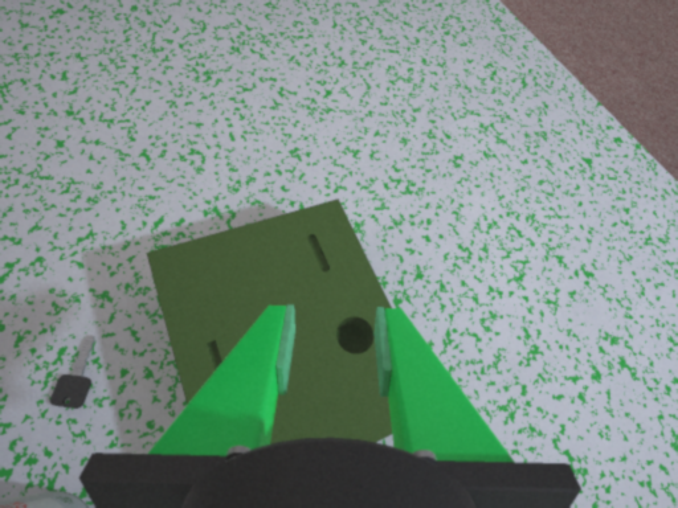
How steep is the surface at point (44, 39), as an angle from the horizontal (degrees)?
0
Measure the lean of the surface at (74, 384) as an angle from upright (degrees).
90
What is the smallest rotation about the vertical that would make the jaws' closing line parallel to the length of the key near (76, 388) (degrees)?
85
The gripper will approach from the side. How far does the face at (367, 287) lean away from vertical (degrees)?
90
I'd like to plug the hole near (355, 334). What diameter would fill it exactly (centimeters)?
2
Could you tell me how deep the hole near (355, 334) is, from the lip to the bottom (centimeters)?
2
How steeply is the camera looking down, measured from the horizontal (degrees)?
63
